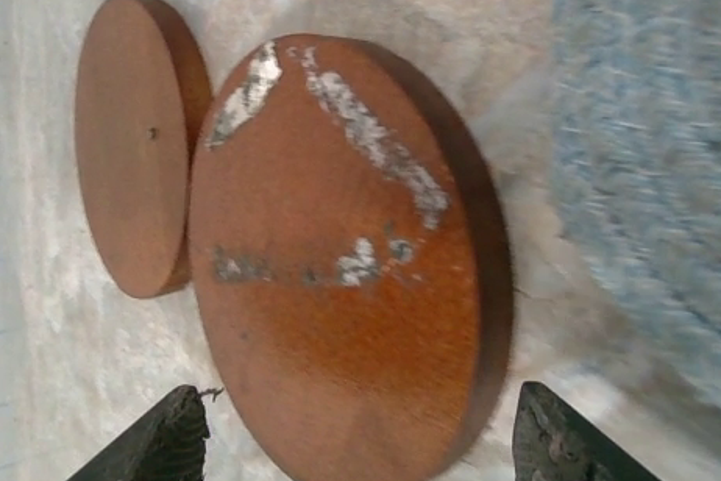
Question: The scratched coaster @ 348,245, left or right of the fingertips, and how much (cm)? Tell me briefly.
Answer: Roughly 0.2 cm to the left for the scratched coaster @ 348,245.

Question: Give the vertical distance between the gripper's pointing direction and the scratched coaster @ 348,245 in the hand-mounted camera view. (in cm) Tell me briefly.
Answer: A correction of 0.7 cm up.

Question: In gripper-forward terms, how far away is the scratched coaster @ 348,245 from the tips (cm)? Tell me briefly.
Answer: Around 4.1 cm to go.

